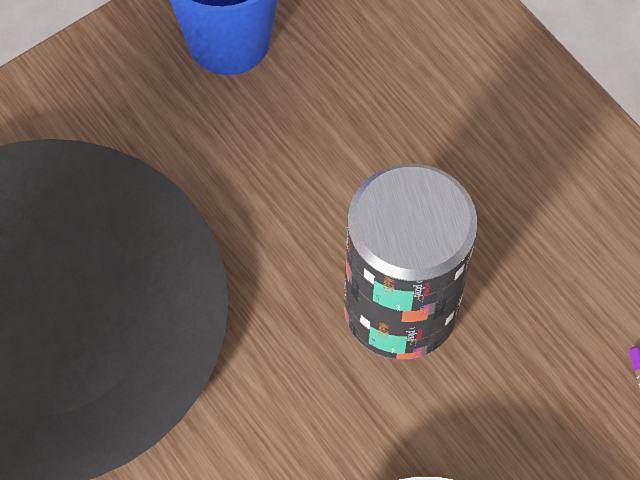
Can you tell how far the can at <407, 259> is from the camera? 30.3 inches
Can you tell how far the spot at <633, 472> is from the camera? 33.4 inches
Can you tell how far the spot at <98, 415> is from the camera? 33.6 inches
